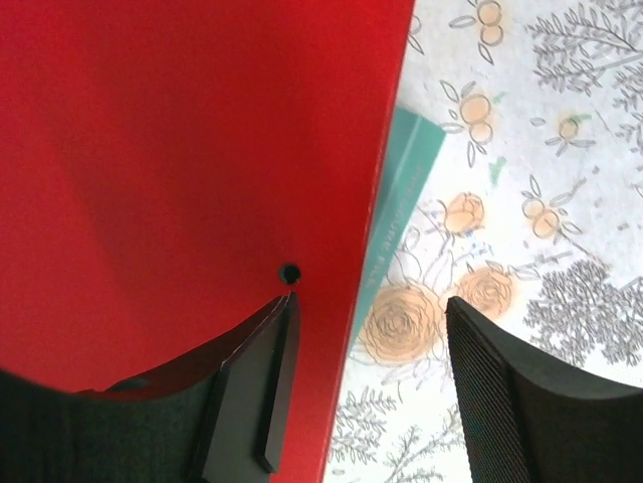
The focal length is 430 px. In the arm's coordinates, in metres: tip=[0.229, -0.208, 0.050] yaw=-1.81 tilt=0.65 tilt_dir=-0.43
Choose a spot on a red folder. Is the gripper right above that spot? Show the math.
Red folder: at (169, 126)
Going straight down, the gripper lands at: (367, 294)
Error right in the picture ~ -0.066 m
Error up in the picture ~ 0.058 m
Picture right, in the arm's axes = (cos(yaw), sin(yaw)) = (cos(-1.81), sin(-1.81)) = (-0.237, -0.972)
Picture up, in the arm's axes = (-sin(yaw), cos(yaw)) = (0.972, -0.237)
Move = error right * picture right + error up * picture up = -0.066 * (-0.237, -0.972) + 0.058 * (0.972, -0.237) = (0.072, 0.050) m
Target = tip + move = (0.229, -0.208) + (0.072, 0.050) = (0.301, -0.158) m
Distance to move = sqrt(0.072**2 + 0.050**2) = 0.088 m
Lined up (within 0.02 m)? 0.088 >= 0.02, so no
